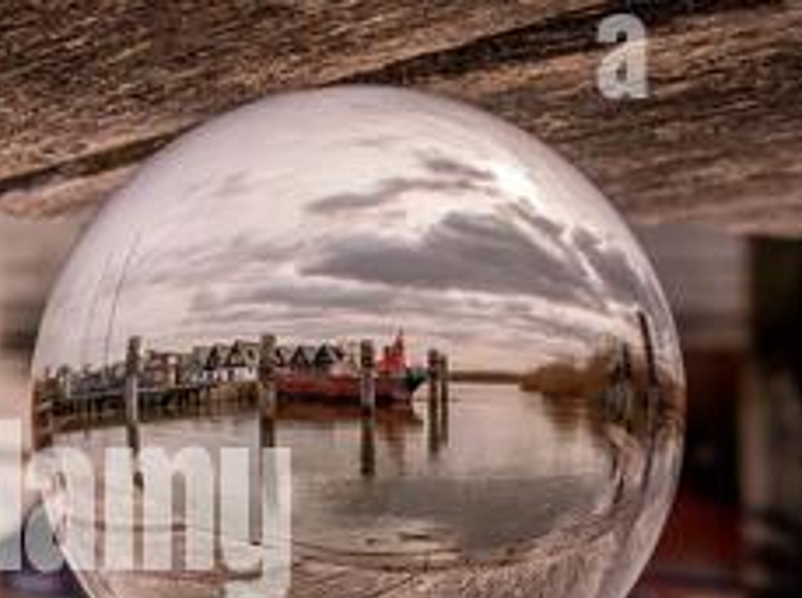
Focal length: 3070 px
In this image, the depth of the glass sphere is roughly 36.6 cm.
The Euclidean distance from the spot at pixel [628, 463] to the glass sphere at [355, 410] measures 4.2 cm.
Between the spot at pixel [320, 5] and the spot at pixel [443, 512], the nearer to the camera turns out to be the spot at pixel [443, 512].
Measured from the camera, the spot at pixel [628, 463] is 38.6 cm away.
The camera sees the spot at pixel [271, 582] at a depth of 38.1 cm.
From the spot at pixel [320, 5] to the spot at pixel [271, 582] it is 10.1 cm.
